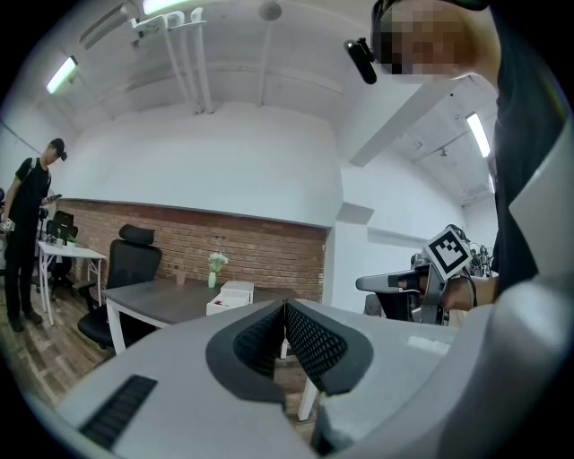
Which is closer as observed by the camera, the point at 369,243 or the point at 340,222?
the point at 340,222

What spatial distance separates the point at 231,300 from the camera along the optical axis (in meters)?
0.747

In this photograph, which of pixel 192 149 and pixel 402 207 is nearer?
pixel 192 149

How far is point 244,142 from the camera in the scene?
1367mm

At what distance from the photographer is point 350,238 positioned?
133.0cm

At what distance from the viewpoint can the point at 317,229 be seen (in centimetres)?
149.5

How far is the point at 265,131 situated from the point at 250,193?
2.931 feet

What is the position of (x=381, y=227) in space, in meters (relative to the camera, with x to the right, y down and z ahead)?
(1.178, -0.029, 1.487)

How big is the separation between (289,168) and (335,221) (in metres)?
0.768

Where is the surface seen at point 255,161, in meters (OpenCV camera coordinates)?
(-0.342, -0.731, 1.346)

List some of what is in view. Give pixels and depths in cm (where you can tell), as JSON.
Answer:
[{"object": "distant box", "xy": [230, 297], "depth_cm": 77.7}, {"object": "black office chair", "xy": [130, 264]}]

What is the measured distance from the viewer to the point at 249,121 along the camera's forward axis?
144.8cm

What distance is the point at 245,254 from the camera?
1292 millimetres

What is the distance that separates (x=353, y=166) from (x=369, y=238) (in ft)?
2.973

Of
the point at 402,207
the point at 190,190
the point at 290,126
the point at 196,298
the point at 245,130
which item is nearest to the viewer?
the point at 196,298

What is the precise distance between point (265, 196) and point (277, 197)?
12.4cm

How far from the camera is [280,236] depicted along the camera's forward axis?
1.397 m

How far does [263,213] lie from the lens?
1260 millimetres
